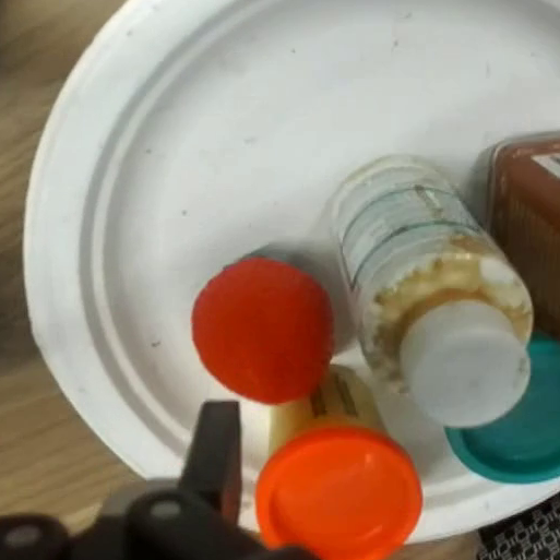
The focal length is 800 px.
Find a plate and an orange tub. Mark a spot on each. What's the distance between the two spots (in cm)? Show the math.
Plate: at (261, 84), depth ≈ 23.0 cm
Orange tub: at (337, 493), depth ≈ 23.9 cm
Offset across the image ≈ 12.2 cm
Depth offset = 23.9 - 23.0 = 0.9 cm
Distance = √(offset across the image² + depth offset²) = √(12.2² + 0.9²) = 12.2 cm
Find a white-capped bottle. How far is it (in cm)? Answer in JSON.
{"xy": [433, 288], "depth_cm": 17.6}
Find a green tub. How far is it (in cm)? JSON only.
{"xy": [544, 423], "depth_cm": 23.1}
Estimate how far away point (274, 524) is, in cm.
24.2
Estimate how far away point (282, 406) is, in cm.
26.5
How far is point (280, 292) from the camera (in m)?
0.231
